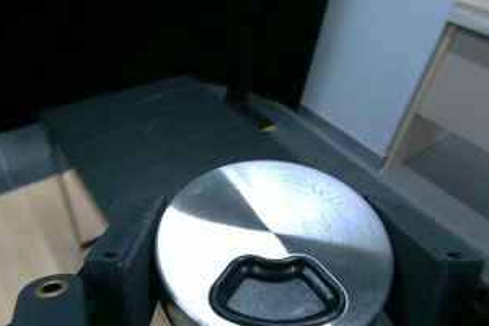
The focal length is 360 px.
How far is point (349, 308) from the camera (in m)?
0.073
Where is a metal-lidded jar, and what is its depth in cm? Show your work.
Pixel: (274, 264)
Endpoints: (160, 275), (392, 275)
Span in the image = 392 - 160 = 232 px
Real span ≈ 5.2 cm
Distance = focal length × real span / span in the image = 360 × 5.2 / 232 = 8.1 cm
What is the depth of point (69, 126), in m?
0.367
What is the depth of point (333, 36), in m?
1.516
